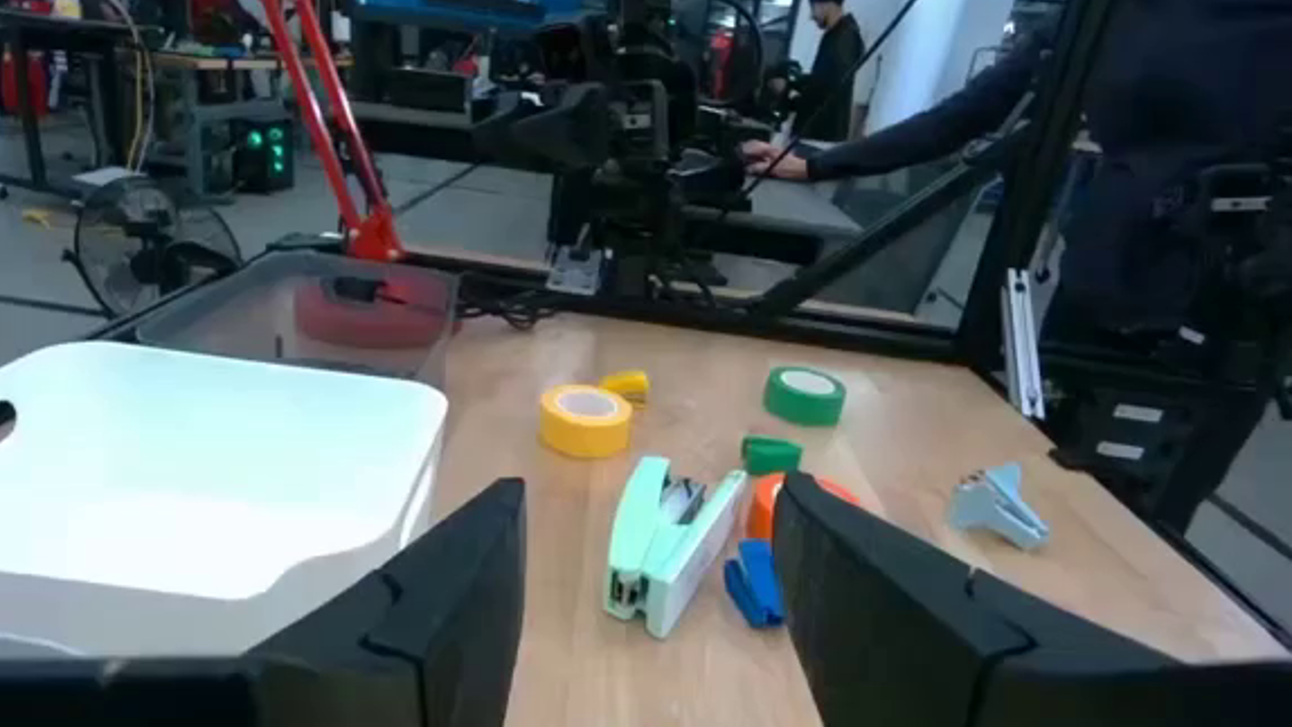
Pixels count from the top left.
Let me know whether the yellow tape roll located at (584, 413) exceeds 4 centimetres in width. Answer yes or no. Yes.
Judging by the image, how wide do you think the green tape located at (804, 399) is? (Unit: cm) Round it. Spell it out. Six centimetres.
